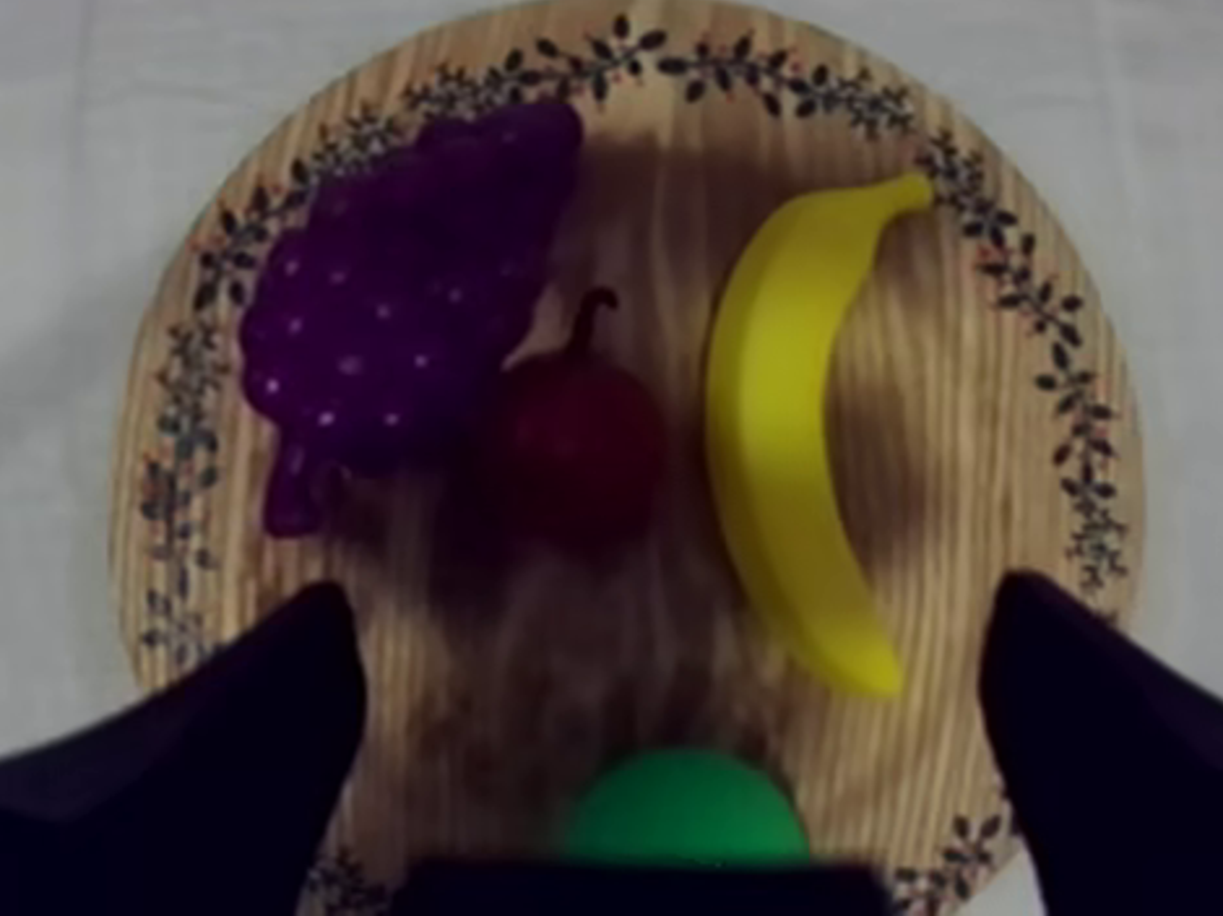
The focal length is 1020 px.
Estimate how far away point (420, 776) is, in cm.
26.6
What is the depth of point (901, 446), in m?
0.293
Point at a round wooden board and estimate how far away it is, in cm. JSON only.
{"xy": [1081, 381], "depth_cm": 29.6}
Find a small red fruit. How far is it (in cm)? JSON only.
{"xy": [576, 446], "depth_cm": 23.6}
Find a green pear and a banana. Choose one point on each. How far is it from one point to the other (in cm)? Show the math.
Green pear: at (683, 818), depth ≈ 22.9 cm
Banana: at (792, 433), depth ≈ 25.3 cm
Gap in the image plane ≈ 9.6 cm
Depth gap = 25.3 − 22.9 = 2.4 cm
Distance = √(gap in the image plane² + depth gap²) = √(9.6² + 2.4²) = 9.9 cm
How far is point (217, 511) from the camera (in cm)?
25.3
